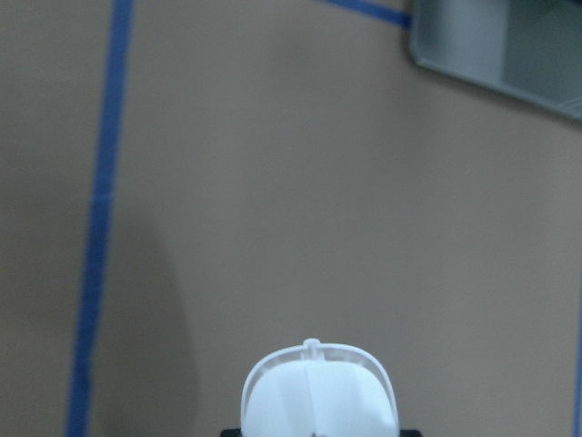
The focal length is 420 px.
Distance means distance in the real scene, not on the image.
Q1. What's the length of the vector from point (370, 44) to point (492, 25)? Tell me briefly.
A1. Looks like 0.123 metres.

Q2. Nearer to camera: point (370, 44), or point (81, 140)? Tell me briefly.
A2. It looks like point (81, 140) is nearer.

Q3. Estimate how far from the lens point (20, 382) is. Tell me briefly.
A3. 0.212 metres or so.

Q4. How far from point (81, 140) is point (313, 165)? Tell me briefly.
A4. Around 0.140 metres, point to point.

